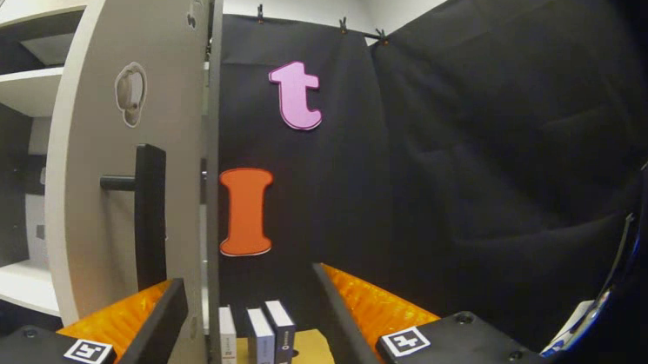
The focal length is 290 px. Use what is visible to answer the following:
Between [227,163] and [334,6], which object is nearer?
[227,163]

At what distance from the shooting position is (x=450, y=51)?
33.79 inches

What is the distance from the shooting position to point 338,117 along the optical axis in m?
1.055

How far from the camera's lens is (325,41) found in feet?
3.602

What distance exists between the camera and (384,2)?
5.180ft

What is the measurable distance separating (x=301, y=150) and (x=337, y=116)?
0.222m

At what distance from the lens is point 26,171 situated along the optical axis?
410 mm

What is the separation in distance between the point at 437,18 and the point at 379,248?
1.046 metres

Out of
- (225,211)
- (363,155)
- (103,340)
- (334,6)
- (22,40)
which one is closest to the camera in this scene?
(103,340)

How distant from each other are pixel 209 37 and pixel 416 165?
2.862 feet

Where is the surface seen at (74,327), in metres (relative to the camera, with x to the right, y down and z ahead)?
(-0.090, 0.073, 0.062)

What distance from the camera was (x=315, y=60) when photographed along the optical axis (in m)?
1.054

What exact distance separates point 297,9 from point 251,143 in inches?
45.43

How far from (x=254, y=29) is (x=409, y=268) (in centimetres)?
125.0

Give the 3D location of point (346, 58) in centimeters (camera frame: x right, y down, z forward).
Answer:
(13.1, -59.8, 111.2)

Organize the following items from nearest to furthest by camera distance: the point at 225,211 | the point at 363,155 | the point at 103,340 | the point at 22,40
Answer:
1. the point at 103,340
2. the point at 22,40
3. the point at 225,211
4. the point at 363,155

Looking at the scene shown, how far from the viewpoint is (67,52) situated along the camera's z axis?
15.54 inches

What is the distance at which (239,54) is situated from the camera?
0.926m

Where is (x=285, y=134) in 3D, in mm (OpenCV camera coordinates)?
(-132, -191, 963)

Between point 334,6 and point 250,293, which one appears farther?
point 334,6

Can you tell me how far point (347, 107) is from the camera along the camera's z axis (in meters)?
1.074

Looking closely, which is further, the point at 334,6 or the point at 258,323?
the point at 334,6

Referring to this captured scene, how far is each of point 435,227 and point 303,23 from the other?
3.587 feet
